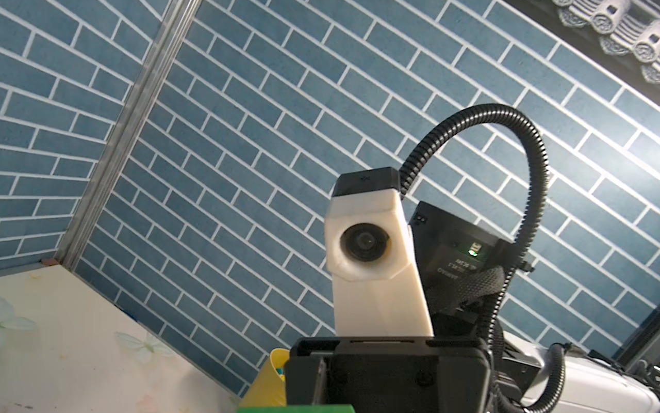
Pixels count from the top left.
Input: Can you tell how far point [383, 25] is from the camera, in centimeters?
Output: 65.4 cm.
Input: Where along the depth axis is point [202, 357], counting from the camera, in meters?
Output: 0.695 m.
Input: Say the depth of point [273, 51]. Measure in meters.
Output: 0.669 m.
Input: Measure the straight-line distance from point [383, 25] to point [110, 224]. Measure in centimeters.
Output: 65.1 cm.
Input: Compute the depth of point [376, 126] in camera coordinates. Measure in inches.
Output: 26.0 in.
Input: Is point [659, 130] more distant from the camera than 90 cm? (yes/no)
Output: No.
